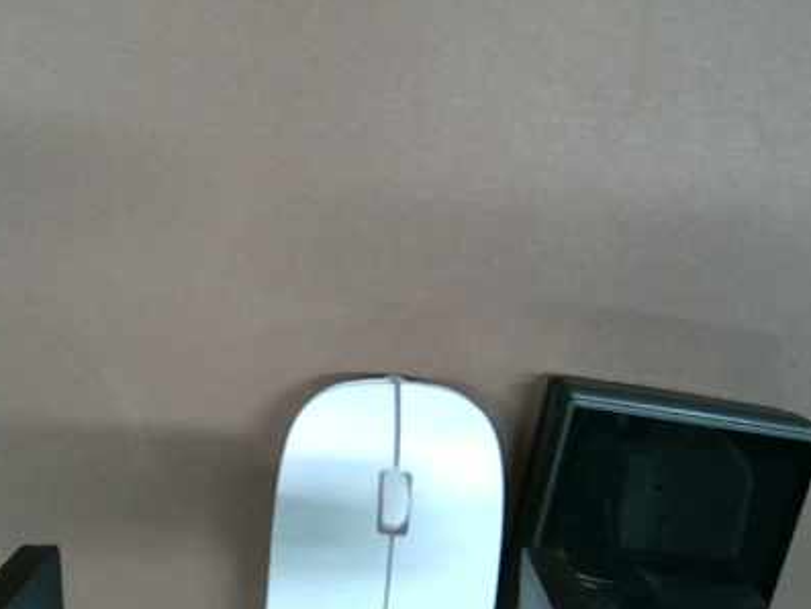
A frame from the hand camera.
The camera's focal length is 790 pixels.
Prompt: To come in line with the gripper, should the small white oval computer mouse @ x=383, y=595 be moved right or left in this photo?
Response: left

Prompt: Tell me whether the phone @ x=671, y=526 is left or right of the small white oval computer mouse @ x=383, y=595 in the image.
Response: right

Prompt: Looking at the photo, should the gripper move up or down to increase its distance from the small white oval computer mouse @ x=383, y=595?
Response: up

